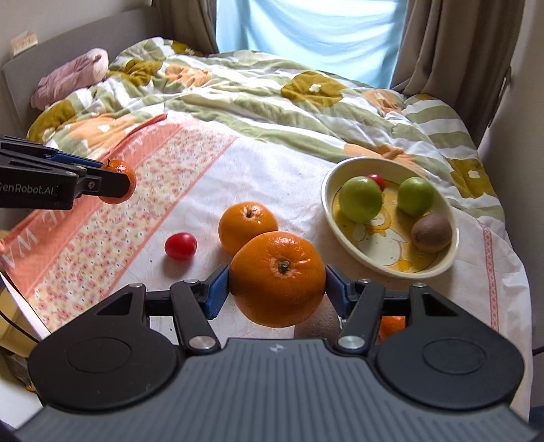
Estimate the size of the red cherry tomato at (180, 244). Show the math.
Real size ≈ 2.9 cm
Edges: (180, 232), (180, 260)
Size in pixels = 260 − 232 = 28 px
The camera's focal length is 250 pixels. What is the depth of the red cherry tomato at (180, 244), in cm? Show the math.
Depth = focal length × real size ÷ size in pixels = 250 × 2.9 ÷ 28 = 25.9 cm
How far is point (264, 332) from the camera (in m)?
0.21
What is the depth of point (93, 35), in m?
0.80
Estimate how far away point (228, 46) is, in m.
1.41
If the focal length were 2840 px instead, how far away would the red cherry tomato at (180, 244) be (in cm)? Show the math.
Depth = focal length × real size ÷ size in pixels = 2840 × 2.9 ÷ 28 = 294.1 cm
